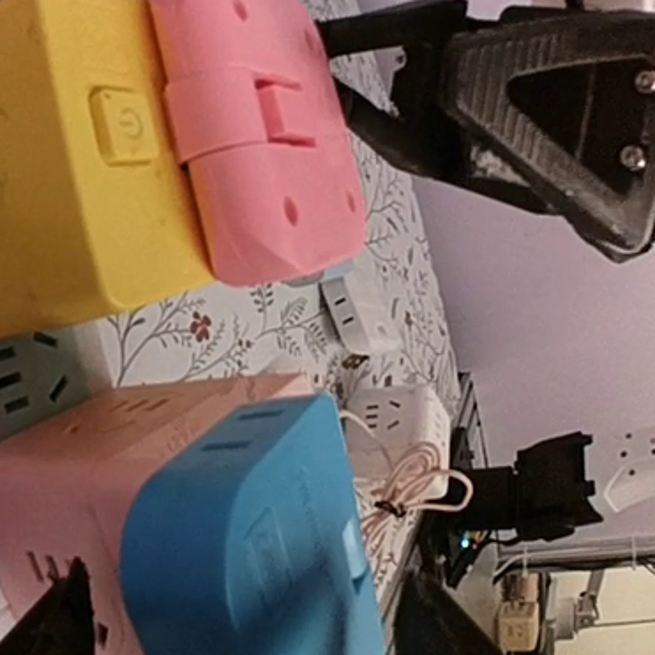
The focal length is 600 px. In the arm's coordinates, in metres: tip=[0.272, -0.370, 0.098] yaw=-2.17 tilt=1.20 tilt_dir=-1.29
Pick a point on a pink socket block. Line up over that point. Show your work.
Pink socket block: at (262, 140)
Spot straight below the gripper: (246, 605)
Gap right in the picture ~ -0.012 m (measured in the arm's xy plane; from this camera angle, the point appears right of the landing spot)
Gap up in the picture ~ 0.080 m
Picture right, in the arm's axes = (cos(yaw), sin(yaw)) = (cos(-2.17), sin(-2.17)) = (-0.564, -0.826)
Picture up, in the arm's axes = (-sin(yaw), cos(yaw)) = (0.826, -0.564)
Move = gap right * picture right + gap up * picture up = -0.012 * (-0.564, -0.826) + 0.080 * (0.826, -0.564) = (0.073, -0.035) m
New position = tip + move = (0.272, -0.370) + (0.073, -0.035) = (0.345, -0.405) m
Length of the move = sqrt(0.073**2 + (-0.035)**2) = 0.081 m
Already lined up (within 0.02 m)? 0.081 >= 0.02, so no
